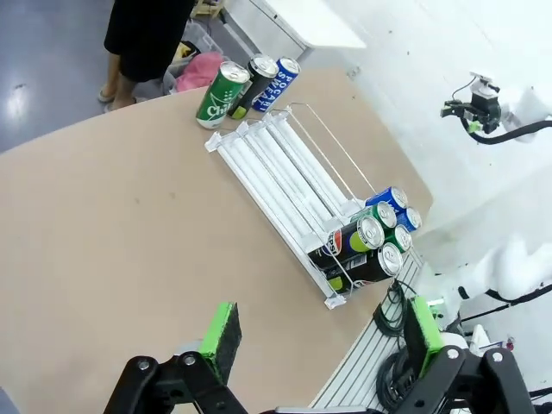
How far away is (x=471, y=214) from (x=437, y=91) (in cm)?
82.6

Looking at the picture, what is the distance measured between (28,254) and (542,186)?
7.298 feet

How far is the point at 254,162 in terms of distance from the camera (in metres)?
0.588

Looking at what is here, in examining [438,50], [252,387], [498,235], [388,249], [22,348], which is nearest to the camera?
[22,348]

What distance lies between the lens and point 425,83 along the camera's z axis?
167.2 centimetres

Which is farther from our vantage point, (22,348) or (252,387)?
(252,387)

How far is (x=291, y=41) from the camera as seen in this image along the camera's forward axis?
6.960ft

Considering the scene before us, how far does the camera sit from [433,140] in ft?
5.896

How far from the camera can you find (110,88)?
54.40 inches

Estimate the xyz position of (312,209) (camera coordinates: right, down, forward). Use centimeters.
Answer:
(7.4, -0.3, 62.3)

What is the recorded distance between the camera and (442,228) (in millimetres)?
1990

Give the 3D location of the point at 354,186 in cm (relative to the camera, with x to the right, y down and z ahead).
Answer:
(19.5, -5.9, 75.2)

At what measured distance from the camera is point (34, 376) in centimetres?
25.4

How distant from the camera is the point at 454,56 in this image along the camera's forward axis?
1.487m

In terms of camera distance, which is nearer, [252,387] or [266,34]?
[252,387]

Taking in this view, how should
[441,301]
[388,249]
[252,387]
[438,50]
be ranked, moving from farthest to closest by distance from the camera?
1. [438,50]
2. [441,301]
3. [388,249]
4. [252,387]

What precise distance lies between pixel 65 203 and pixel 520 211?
2.175 metres

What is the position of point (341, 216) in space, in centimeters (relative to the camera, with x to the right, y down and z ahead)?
(13.6, 1.3, 63.4)

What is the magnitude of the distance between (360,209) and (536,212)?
65.92 inches

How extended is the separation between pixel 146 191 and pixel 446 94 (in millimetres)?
1840

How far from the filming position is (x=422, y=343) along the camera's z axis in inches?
3.98

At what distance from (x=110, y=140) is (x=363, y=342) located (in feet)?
2.457

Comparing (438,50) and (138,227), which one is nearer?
(138,227)
